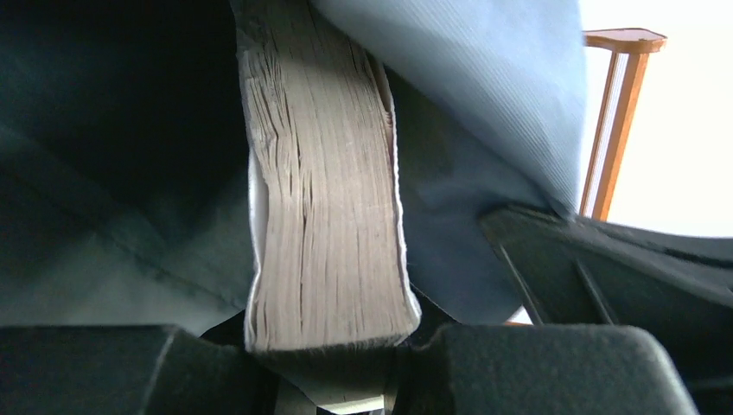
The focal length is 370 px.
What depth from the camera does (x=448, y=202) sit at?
14.9 cm

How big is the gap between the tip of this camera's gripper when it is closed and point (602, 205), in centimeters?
39.5

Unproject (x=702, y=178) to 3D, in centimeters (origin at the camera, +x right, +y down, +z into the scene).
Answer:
(51.6, -5.2, 57.5)

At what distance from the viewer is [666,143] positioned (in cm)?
57.0

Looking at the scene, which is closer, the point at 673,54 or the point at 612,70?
the point at 612,70

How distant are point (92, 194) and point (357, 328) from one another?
0.16 metres

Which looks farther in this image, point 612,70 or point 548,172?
point 612,70

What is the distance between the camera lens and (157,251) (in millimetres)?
199

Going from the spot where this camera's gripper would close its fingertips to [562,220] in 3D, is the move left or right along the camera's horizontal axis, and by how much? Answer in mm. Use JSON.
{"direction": "right", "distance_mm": 79}

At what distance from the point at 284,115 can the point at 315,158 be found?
0.042 ft

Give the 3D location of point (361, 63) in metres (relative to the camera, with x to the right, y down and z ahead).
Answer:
(-0.002, -0.038, 0.095)

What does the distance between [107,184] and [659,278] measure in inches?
8.94

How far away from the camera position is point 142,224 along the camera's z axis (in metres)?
0.19

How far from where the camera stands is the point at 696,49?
518 millimetres

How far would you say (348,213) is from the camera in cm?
8.2

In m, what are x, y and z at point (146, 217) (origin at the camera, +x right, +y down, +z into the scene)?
(-0.115, 0.003, 0.192)

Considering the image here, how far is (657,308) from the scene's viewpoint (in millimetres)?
126

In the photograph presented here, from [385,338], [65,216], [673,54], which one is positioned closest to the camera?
[385,338]

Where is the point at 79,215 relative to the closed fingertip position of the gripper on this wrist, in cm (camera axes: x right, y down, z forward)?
(-11.9, -1.7, 1.2)

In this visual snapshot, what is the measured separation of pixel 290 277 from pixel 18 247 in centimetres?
12.7

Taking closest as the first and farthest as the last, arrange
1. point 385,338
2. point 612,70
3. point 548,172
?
point 385,338 < point 548,172 < point 612,70

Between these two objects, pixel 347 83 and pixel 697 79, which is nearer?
pixel 347 83

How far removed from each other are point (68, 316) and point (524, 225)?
180 millimetres

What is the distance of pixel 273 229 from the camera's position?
0.259ft

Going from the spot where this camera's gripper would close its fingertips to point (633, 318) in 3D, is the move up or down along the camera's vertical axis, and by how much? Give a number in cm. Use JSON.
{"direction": "down", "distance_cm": 1.9}

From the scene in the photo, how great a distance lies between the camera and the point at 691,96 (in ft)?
1.77

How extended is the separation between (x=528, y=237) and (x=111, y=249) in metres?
0.18
